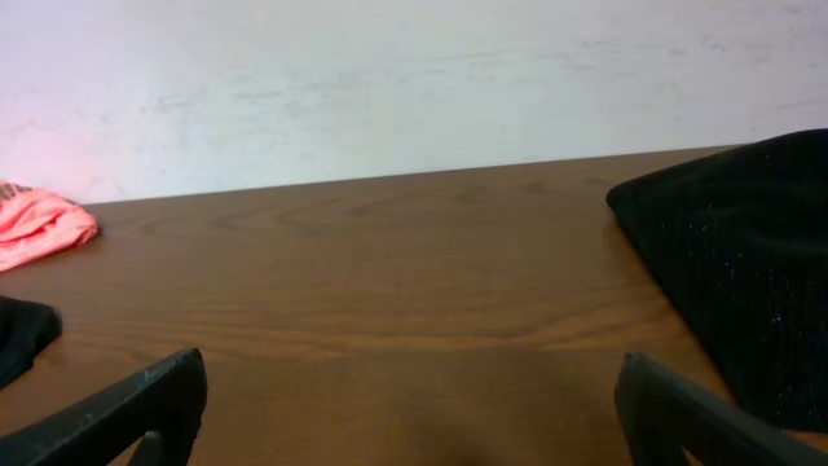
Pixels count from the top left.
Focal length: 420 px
(1) Where is the black fabric at (722, 215) left-right relative to the gripper fingers, and how far? A rough figure will do. Write numbers in words.
Solution: right by twenty-four centimetres
(2) what's the forward distance to the black fabric at (722, 215) from the fingertips along the approach axis
A rough figure will do. Write numbers in words.
Solution: twenty-three centimetres
